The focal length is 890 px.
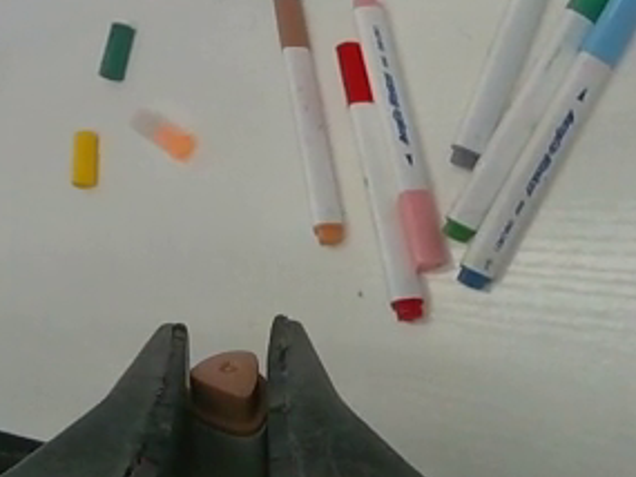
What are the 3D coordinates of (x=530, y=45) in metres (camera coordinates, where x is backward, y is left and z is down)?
(-0.333, -0.079, -0.072)

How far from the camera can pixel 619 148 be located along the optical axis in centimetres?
30.8

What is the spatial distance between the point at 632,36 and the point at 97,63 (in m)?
0.297

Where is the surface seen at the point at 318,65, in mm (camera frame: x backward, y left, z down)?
(-396, 1, -78)

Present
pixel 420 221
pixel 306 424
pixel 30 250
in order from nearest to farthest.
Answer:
pixel 306 424 → pixel 420 221 → pixel 30 250

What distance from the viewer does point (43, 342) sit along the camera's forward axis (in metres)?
0.480

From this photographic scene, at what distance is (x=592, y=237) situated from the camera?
30.9cm

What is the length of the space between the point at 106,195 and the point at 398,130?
0.611 feet

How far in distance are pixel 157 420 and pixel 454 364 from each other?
245mm

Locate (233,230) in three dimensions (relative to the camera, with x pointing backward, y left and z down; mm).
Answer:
(-409, 40, -4)

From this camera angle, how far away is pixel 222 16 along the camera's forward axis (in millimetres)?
437

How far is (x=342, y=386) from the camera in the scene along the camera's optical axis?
0.360 m

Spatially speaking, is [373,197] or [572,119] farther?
[373,197]

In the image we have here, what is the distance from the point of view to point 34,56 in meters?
0.532

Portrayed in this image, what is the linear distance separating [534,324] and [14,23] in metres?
0.395

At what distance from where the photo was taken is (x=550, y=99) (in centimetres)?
31.8

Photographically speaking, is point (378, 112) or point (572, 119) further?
point (378, 112)

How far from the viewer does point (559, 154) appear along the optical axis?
31.7cm

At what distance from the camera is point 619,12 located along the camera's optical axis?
307 millimetres

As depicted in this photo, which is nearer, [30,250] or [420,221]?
[420,221]

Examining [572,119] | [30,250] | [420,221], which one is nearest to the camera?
[572,119]

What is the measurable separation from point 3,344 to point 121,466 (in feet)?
1.477

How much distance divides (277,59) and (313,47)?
2.1 cm
